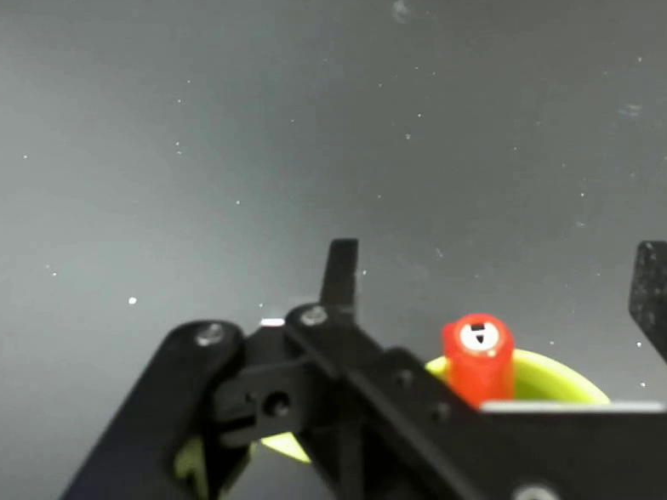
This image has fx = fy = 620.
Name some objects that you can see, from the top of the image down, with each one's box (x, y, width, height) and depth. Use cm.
1. red marker: [442, 314, 73, 94]; 15.5 cm
2. yellow-green bowl: [261, 349, 349, 114]; 17.8 cm

